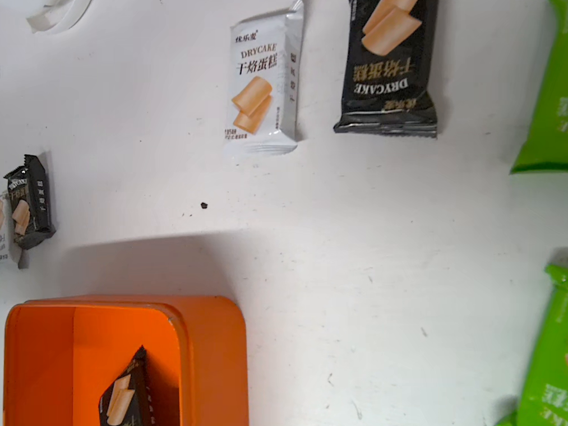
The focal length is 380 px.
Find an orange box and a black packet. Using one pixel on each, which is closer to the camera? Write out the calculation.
Orange box: at (73, 341), depth ≈ 33.7 cm
Black packet: at (387, 105), depth ≈ 19.1 cm
Depths: 19.1 < 33.7
Closer to the camera: black packet
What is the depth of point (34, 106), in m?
0.392
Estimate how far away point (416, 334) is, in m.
0.193
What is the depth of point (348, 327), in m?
0.211
